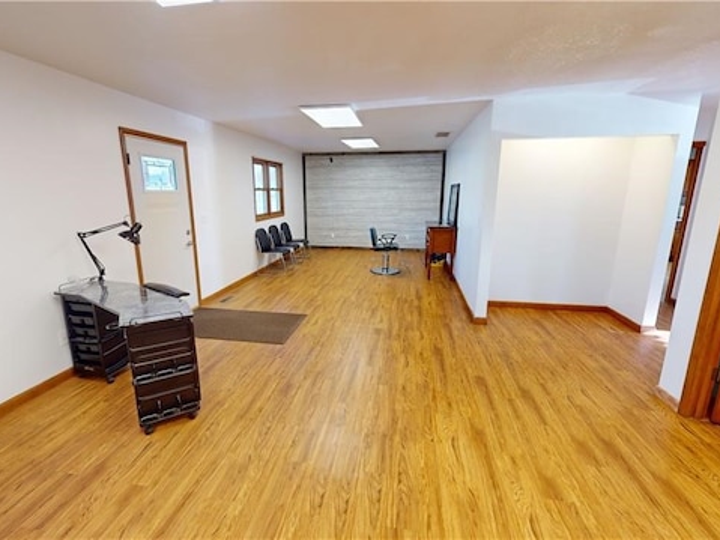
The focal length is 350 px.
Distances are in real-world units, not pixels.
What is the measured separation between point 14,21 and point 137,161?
5.43 feet

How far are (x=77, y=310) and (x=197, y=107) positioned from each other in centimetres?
244

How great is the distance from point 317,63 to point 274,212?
4961 millimetres

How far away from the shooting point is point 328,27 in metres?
1.95

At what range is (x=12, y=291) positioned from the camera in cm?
230

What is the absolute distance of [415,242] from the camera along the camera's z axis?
8820 mm

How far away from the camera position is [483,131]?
3967 mm

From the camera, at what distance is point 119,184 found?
125 inches

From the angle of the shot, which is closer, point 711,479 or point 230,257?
point 711,479

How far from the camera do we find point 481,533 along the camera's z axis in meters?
1.57

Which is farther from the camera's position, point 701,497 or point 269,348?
point 269,348

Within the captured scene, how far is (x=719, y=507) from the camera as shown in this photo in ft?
5.72

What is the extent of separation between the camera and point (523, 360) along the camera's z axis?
127 inches

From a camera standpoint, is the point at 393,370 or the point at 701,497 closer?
the point at 701,497

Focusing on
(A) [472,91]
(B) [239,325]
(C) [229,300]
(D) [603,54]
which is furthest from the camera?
(C) [229,300]

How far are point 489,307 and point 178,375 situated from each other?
379cm

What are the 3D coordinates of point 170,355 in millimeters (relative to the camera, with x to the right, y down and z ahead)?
(-1222, 549, 2171)

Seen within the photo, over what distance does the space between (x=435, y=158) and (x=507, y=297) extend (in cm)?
468

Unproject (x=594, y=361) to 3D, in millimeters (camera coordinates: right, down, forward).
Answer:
(2097, 824, 3212)

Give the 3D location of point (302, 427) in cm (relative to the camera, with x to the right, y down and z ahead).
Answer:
(-38, 103, 225)

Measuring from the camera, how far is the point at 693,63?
2578 mm

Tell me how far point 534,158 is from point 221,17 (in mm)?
3688

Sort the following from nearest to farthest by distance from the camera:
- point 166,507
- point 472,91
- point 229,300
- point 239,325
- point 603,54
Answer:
point 166,507 → point 603,54 → point 472,91 → point 239,325 → point 229,300
